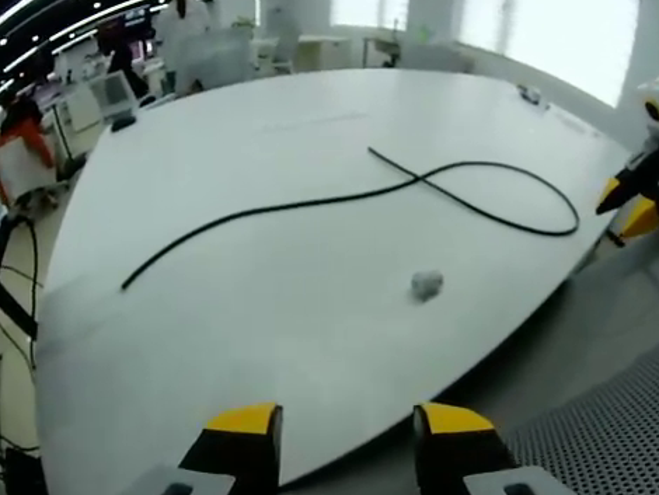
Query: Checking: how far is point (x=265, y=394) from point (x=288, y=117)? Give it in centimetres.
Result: approximately 62.1 cm
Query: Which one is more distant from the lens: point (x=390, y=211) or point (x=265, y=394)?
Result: point (x=390, y=211)
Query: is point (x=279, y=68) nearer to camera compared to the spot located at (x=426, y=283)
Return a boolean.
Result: false
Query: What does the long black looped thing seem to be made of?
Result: Rubber or flexible plastic
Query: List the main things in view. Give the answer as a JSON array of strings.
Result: ["white table", "black cord", "small grey lump", "black and yellow gripper fingers", "bright windows", "grey mesh surface"]
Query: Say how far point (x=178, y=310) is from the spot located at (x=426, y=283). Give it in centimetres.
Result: approximately 25.5 cm
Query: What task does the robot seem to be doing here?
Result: It seems to be getting ready to handle a thin black cord laid out on a table.
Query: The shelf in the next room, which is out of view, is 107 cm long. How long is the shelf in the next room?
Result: 107 cm
